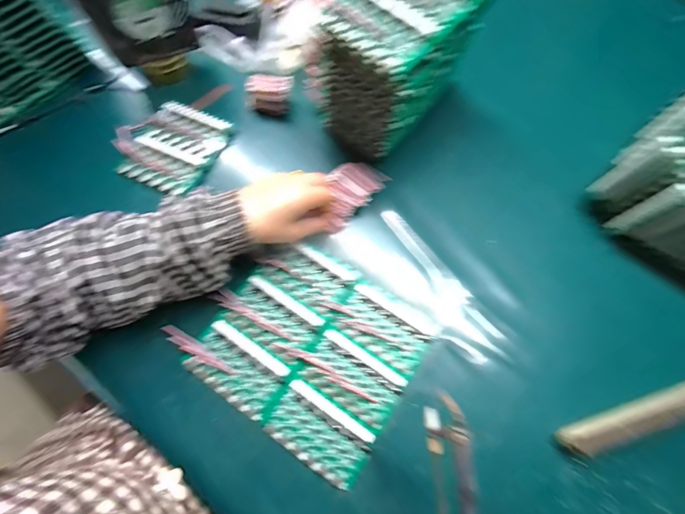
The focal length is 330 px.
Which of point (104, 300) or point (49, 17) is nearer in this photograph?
point (104, 300)

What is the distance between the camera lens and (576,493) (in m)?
0.326

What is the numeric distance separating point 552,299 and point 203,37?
2.059 feet

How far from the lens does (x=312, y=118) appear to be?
47.9cm

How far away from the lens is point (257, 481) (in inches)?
12.66

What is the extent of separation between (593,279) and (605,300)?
0.030 meters

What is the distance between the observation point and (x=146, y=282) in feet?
1.050

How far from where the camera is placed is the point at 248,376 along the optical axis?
354 mm

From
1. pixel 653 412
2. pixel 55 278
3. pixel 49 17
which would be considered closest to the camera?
pixel 55 278

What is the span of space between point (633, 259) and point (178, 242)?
1.802ft

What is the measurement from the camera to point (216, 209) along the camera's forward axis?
323 millimetres

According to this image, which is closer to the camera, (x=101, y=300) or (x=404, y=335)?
(x=101, y=300)

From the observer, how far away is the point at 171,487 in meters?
0.287

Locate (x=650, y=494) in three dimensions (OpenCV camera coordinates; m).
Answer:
(0.302, 0.232, 0.326)

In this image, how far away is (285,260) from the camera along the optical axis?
401 millimetres

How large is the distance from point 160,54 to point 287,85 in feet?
0.610

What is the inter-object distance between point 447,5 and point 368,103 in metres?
0.110

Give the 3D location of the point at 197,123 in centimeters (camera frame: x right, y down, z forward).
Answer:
(-19.7, -18.1, 45.3)

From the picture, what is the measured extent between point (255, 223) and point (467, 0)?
290 millimetres

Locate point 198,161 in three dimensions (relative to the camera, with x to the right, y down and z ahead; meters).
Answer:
(-0.192, -0.127, 0.442)

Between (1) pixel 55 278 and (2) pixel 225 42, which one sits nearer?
(1) pixel 55 278

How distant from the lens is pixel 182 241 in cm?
30.9

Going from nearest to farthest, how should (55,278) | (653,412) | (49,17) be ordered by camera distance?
(55,278)
(653,412)
(49,17)
